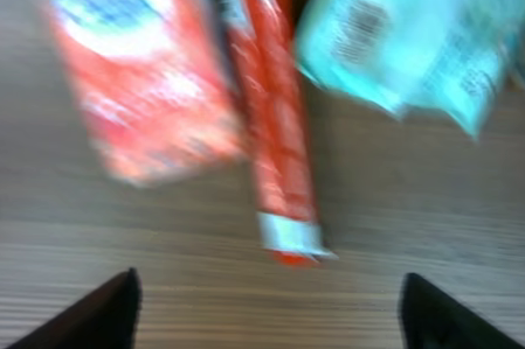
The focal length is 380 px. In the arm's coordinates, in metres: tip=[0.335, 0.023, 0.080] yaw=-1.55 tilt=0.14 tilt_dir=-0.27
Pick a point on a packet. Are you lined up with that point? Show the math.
Packet: pixel (420, 7)
Spot straight below the gripper: (264, 182)
Error right in the image: about 0.057 m
Error up in the image: about 0.072 m
Image right, in the arm's axes = (cos(yaw), sin(yaw)) = (cos(-1.55), sin(-1.55)) = (0.021, -1.000)
Image up, in the arm's axes = (-sin(yaw), cos(yaw)) = (1.000, 0.021)
Move = error right * image right + error up * image up = 0.057 * (0.021, -1.000) + 0.072 * (1.000, 0.021) = (0.073, -0.055) m
Target = tip + move = (0.335, 0.023) + (0.073, -0.055) = (0.408, -0.032) m
Distance to move = sqrt(0.073^2 + (-0.055)^2) = 0.091 m
Lined up (within 0.02 m)? 0.091 >= 0.02, so no
